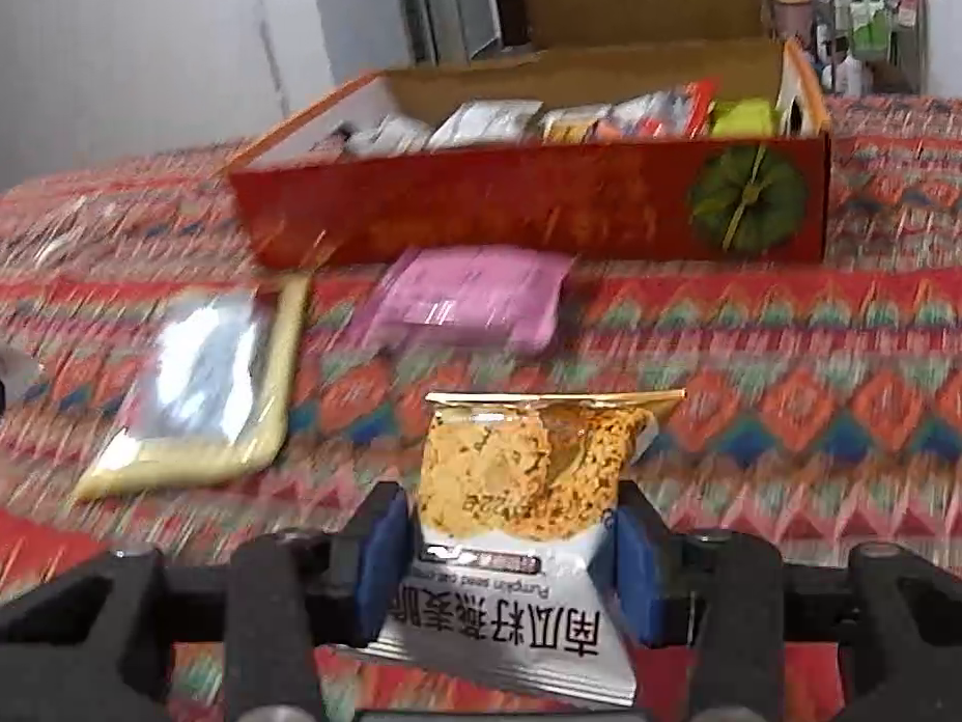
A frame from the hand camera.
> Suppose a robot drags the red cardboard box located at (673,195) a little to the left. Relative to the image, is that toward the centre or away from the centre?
toward the centre
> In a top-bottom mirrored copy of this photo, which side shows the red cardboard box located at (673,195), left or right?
right
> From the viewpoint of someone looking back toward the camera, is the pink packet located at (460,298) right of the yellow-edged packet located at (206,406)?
no
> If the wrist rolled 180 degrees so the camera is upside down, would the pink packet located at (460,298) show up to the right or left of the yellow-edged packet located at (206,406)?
left
